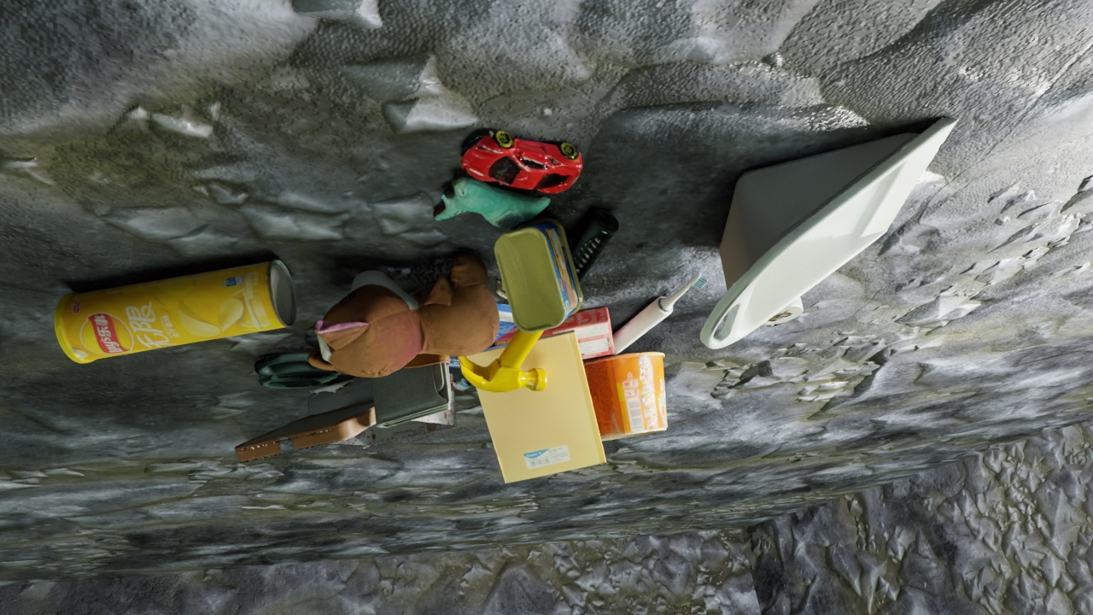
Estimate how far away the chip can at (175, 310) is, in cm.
77.8
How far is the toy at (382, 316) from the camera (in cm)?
81.7
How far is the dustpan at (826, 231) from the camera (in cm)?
79.9
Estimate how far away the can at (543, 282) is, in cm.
75.4
